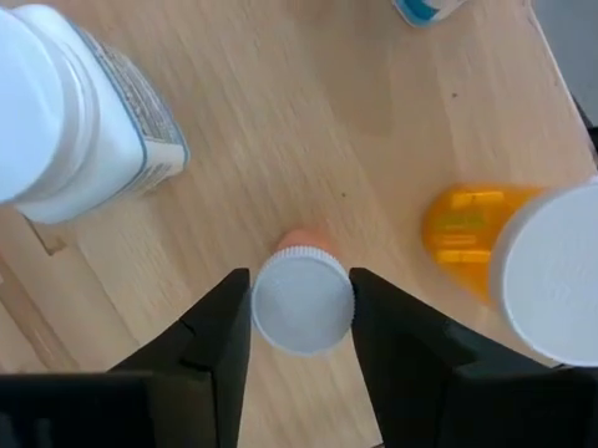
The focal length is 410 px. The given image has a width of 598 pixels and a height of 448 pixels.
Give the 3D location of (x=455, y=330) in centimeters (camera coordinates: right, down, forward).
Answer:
(2.7, 1.9, 7.3)

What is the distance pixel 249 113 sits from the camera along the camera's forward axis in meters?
0.162

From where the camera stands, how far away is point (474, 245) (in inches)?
5.70

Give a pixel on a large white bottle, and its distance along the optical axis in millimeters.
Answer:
[0,106], 77 millimeters

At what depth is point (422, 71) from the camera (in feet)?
0.535

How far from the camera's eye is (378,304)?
0.086 meters

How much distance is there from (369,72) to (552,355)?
0.114 meters

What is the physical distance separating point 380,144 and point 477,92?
0.141 ft

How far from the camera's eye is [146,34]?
155 millimetres

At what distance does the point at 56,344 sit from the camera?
0.321m

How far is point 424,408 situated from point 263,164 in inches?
4.58

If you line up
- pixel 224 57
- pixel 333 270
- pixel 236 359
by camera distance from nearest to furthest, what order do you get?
pixel 236 359 → pixel 333 270 → pixel 224 57

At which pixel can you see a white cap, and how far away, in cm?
(300, 296), 9.9 cm

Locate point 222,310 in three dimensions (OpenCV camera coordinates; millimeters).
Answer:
(-15, 17, 79)

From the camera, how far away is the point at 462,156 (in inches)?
6.63

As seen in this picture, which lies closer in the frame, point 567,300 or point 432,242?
point 567,300

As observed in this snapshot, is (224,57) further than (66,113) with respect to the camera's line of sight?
Yes

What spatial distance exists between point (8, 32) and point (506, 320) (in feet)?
0.418

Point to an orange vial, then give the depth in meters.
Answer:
(573, 269), 0.099 meters

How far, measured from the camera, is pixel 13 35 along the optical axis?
0.076 m
